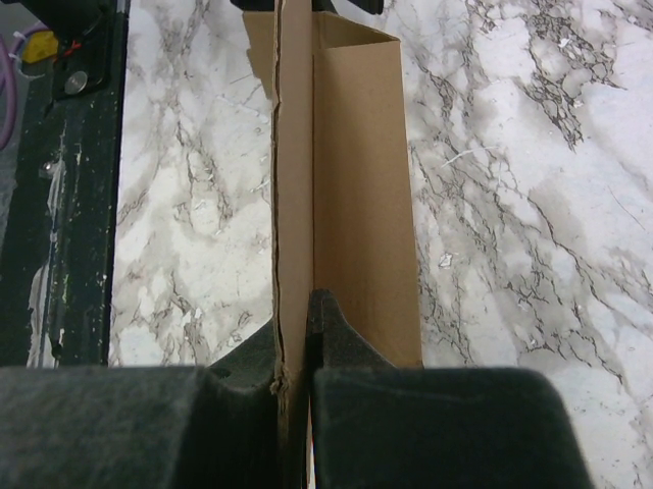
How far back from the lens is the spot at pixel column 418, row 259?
28.0 cm

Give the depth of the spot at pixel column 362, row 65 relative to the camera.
21.2 cm

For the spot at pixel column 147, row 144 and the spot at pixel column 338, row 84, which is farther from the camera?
the spot at pixel column 147, row 144

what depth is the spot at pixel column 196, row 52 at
40.8 cm

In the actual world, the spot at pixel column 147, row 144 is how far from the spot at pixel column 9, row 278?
18.3 cm

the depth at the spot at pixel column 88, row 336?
33.6 cm

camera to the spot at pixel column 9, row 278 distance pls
37.8 cm

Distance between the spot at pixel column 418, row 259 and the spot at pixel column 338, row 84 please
13.1 cm

